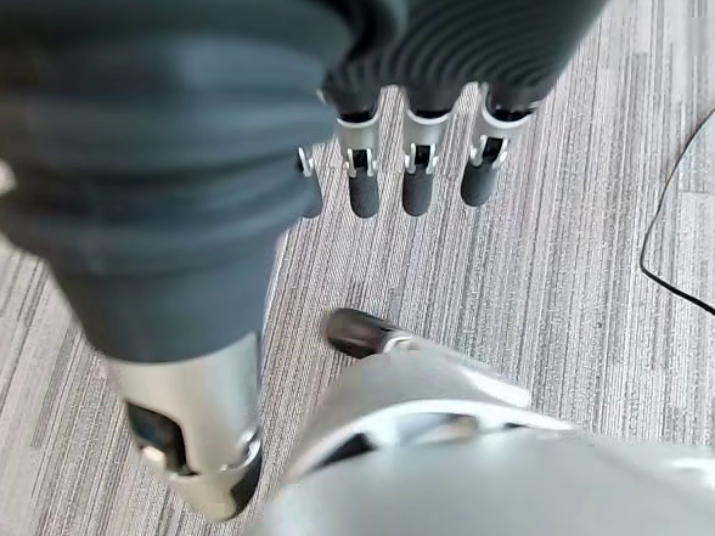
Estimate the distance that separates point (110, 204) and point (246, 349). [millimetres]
47 mm

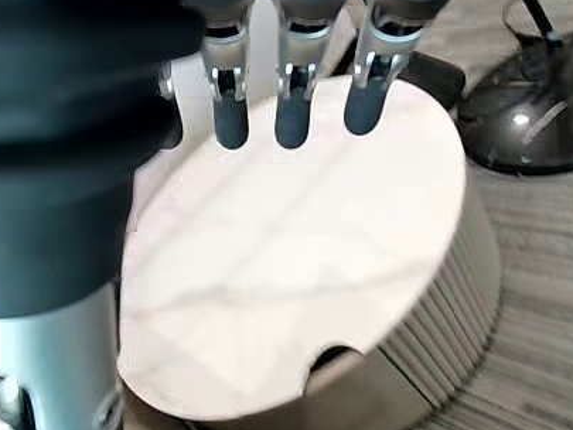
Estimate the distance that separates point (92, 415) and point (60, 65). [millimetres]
58 mm

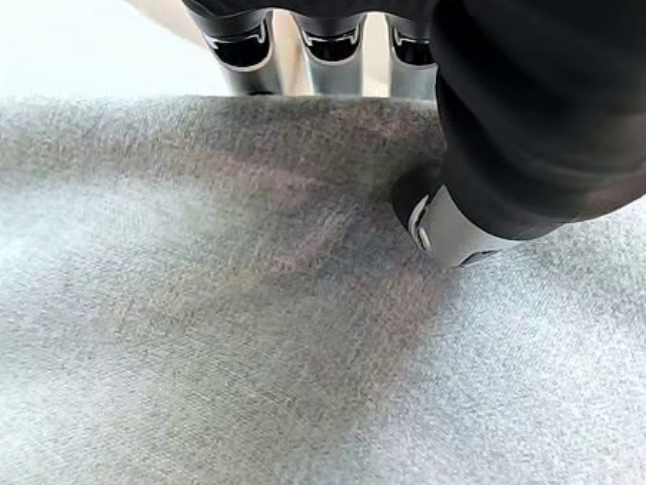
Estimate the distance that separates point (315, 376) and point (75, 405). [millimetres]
65 mm

